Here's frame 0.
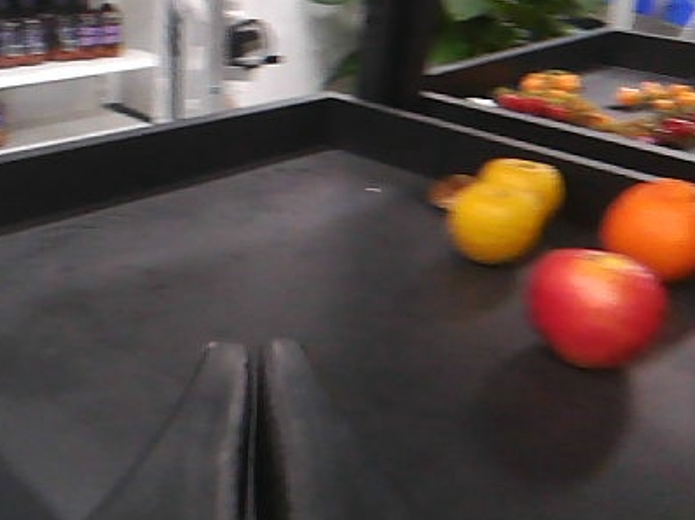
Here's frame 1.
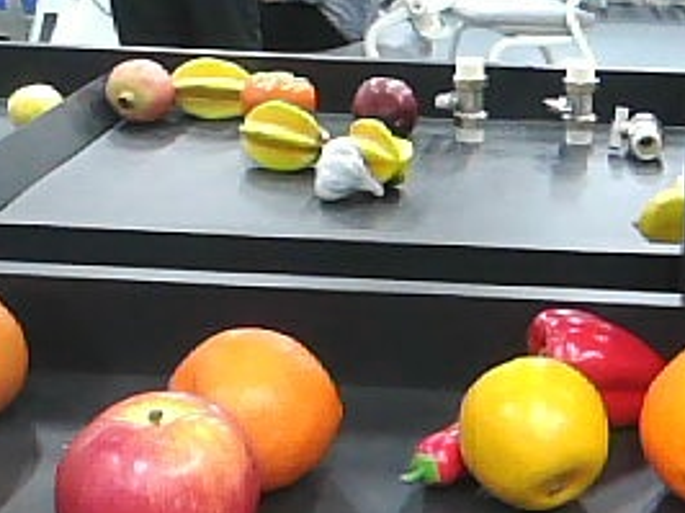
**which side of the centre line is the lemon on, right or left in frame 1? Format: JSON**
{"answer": "right"}

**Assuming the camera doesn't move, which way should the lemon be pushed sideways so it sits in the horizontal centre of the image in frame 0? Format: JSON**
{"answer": "left"}

